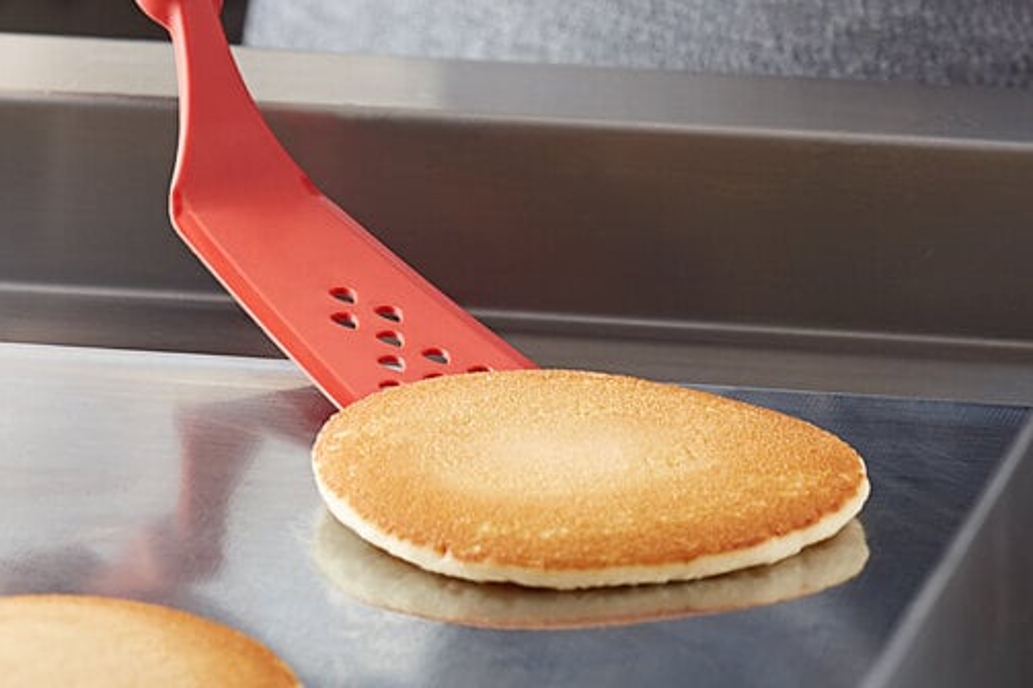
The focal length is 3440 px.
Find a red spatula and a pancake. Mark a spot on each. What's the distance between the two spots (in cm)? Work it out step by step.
Red spatula: at (249, 165), depth ≈ 87.1 cm
Pancake: at (580, 477), depth ≈ 76.2 cm
Gap across the image ≈ 10.3 cm
Depth gap = 87.1 - 76.2 = 10.9 cm
Total distance = √(gap across the image² + depth gap²) = √(10.3² + 10.9²) = 15.0 cm
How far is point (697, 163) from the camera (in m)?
0.900
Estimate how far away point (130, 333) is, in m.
0.892
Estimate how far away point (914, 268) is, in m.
0.891
